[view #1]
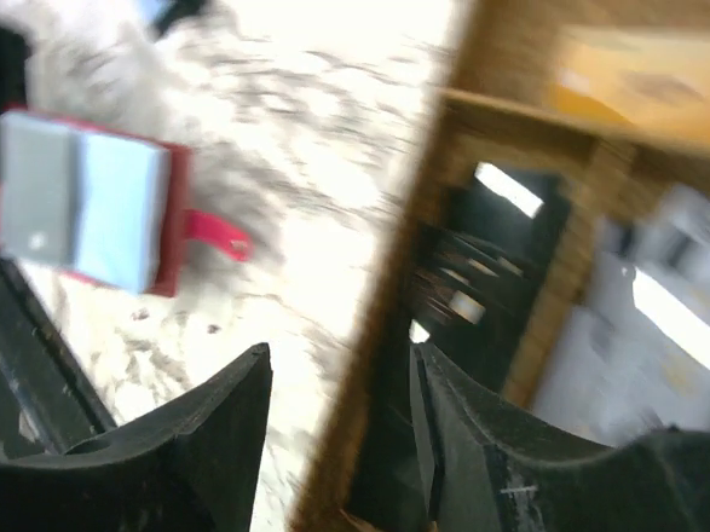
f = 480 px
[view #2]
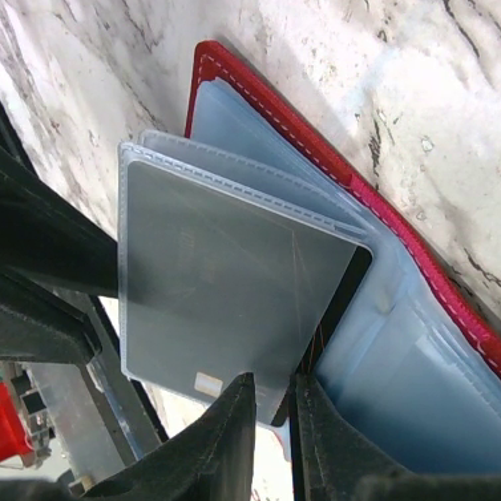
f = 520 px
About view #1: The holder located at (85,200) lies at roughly 30.6 centimeters from the camera.
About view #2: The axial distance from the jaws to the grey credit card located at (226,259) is 0.6 centimeters.
